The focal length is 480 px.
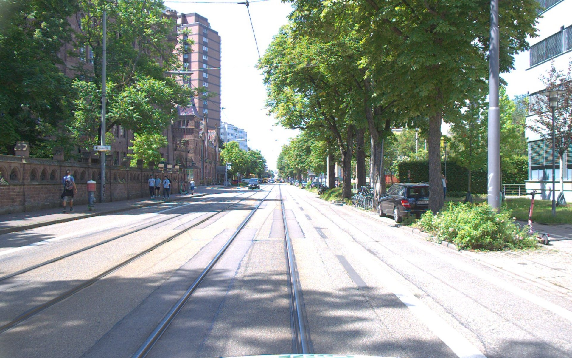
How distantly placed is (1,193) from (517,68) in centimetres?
1944

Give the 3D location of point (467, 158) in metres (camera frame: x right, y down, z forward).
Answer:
(9.71, -0.93, 26.43)

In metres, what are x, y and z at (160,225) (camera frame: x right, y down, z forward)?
(-4.33, 1.58, 16.02)

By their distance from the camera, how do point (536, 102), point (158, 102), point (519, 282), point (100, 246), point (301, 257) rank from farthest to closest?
point (158, 102) > point (536, 102) > point (100, 246) > point (301, 257) > point (519, 282)

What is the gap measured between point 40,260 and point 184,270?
3220 millimetres

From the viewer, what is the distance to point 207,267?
331 inches

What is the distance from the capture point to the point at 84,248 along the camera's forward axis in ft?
35.0

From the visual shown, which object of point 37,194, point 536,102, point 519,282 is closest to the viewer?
point 519,282

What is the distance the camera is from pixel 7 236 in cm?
1362

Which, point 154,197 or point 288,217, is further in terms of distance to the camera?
point 154,197

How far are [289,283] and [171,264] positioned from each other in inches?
104

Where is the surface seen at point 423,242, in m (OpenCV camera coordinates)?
(3.35, 1.60, 12.15)

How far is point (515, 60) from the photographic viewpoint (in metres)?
15.4

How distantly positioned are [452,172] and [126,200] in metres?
25.0

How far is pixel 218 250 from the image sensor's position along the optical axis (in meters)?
10.4

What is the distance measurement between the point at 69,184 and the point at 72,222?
3621 mm

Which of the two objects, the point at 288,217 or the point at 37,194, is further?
the point at 37,194

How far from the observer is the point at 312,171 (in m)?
71.6

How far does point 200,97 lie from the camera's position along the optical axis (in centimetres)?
3750

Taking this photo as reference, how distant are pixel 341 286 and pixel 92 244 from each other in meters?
7.10

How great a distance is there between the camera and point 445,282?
728 cm

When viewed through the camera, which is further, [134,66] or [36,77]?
[134,66]

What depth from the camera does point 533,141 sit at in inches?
1294
